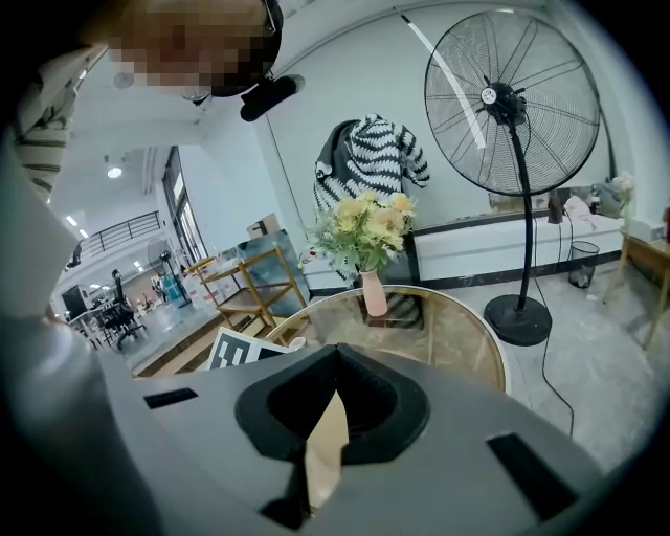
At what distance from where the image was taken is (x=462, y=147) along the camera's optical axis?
1.476 feet

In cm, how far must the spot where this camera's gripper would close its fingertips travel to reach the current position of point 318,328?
37.9

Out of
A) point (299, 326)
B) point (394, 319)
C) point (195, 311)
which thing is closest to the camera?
point (394, 319)

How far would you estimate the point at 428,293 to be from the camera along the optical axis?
15.86 inches

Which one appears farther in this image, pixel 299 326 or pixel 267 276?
pixel 267 276

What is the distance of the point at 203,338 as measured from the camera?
1.20 meters

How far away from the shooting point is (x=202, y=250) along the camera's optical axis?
313.3 centimetres

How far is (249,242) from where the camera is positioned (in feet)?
3.60

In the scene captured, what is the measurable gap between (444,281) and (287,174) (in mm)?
1709

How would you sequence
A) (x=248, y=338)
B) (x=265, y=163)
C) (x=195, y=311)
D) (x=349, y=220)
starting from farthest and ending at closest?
(x=195, y=311) > (x=265, y=163) > (x=349, y=220) > (x=248, y=338)

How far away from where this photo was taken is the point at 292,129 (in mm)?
1196

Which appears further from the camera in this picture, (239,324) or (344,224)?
(239,324)

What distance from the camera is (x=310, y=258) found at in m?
1.55

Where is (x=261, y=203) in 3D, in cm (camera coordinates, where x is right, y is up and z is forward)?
(-78.4, 66.0, 146.6)

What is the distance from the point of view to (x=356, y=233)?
276 millimetres

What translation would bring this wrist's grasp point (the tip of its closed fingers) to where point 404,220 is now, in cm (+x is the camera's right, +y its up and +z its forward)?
(14.1, 14.8, 19.0)

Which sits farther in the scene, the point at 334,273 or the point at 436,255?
the point at 334,273

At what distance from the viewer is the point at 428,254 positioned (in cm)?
102.0

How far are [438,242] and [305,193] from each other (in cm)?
123.8

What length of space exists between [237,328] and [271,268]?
71.8cm

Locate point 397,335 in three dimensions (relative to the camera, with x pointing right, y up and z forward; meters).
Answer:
(0.134, -0.152, 0.327)

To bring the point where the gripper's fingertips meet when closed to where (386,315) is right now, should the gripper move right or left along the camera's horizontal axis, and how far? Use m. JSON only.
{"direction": "right", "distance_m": 0.138}

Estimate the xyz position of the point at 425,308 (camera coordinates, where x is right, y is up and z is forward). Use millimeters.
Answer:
(222, -102, 363)

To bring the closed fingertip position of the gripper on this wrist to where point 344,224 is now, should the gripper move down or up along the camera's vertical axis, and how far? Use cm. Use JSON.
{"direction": "up", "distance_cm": 12.8}

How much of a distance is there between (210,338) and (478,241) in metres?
2.32

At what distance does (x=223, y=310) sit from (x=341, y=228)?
105.4 cm

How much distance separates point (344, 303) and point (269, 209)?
1353 millimetres
